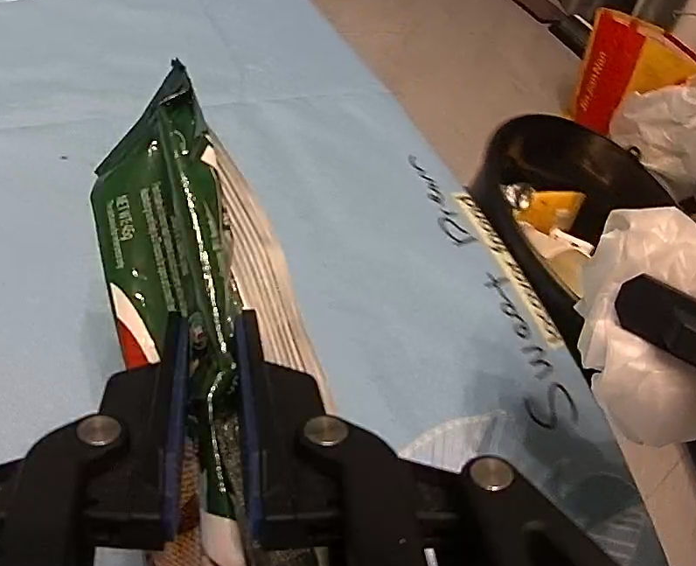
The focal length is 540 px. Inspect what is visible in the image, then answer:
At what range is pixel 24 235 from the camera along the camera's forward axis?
21.2cm

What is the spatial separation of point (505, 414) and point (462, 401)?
25 millimetres

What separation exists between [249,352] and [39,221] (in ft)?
0.568

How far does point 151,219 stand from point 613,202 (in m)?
0.444

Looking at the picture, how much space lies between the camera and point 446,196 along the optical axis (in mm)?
317

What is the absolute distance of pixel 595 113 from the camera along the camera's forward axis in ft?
3.914

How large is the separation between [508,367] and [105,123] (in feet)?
0.824

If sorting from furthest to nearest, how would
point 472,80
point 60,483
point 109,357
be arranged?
point 472,80, point 109,357, point 60,483

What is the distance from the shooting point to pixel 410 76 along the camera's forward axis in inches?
47.17

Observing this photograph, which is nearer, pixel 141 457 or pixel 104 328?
pixel 141 457

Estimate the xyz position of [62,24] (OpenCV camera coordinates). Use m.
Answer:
(-0.192, -0.177, 0.301)

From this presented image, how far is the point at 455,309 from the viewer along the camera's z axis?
272mm

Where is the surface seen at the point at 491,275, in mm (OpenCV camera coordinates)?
(81, -2, 293)

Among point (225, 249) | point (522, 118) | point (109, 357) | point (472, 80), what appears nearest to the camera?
point (225, 249)

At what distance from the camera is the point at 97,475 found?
72 millimetres

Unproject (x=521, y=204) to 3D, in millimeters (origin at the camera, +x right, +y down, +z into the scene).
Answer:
(153, -62, 448)

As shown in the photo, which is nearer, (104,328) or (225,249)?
(225,249)

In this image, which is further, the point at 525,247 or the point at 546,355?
the point at 525,247

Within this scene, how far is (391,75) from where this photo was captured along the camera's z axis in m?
1.173

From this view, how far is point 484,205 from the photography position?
33.0 cm

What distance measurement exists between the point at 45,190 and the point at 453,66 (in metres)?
1.264

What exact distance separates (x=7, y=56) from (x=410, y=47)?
1186mm

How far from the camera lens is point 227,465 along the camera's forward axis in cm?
10.8
